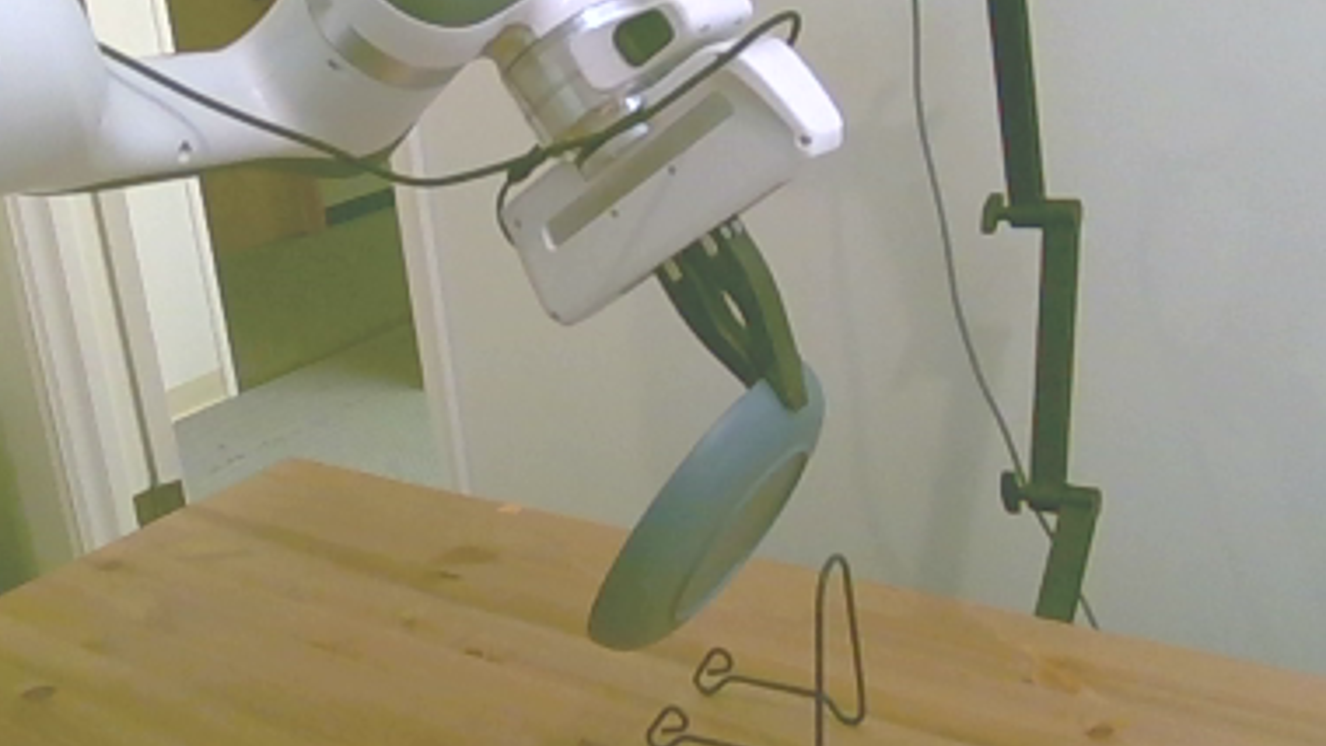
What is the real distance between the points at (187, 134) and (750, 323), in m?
0.293
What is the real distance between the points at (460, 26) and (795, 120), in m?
0.162
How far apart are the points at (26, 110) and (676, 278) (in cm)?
33.9
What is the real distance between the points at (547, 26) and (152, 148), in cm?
20.5
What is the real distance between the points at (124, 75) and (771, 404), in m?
0.356
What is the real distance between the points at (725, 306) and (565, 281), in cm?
9.6
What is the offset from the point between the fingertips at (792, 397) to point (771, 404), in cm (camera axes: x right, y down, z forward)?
-1.2, 0.3, -0.4
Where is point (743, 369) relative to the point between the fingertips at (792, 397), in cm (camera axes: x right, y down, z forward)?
-2.5, -1.4, 0.1
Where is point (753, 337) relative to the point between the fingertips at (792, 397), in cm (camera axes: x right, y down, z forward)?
-2.1, -3.0, -0.8
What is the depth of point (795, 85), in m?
0.638
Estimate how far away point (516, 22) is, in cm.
68.3
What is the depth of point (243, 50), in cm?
70.8
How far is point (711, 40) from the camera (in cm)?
64.4
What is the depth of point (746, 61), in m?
0.636
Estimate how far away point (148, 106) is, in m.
0.651
